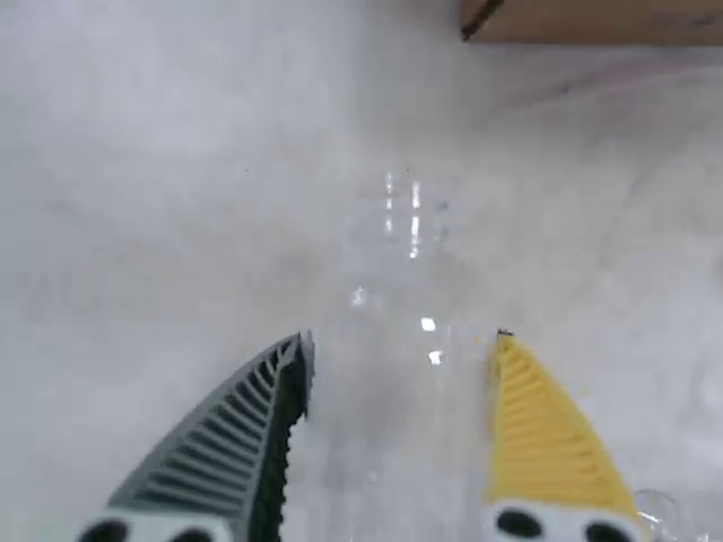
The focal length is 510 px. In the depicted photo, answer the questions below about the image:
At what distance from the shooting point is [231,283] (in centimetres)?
15.7

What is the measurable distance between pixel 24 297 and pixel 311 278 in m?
0.089

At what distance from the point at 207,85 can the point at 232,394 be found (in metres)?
0.092

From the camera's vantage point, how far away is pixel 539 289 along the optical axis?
0.515ft

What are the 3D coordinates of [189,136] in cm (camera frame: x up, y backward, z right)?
(4.1, -15.0, -5.1)

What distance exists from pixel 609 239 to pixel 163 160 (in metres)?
0.136

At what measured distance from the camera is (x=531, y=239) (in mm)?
154

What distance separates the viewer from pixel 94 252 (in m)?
0.156

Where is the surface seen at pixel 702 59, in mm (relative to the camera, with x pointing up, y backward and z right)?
(63, -148, 99)

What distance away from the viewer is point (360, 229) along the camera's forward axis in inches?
6.07

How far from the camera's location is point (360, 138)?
150 millimetres

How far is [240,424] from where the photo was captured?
0.098 metres

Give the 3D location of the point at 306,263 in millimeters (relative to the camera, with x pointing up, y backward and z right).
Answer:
(4, -156, -17)

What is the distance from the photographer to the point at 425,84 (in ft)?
0.483

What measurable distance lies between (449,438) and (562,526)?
3.73 inches

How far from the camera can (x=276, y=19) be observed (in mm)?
145

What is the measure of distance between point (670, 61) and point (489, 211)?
2.65 inches

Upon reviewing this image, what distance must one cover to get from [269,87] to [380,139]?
0.115ft
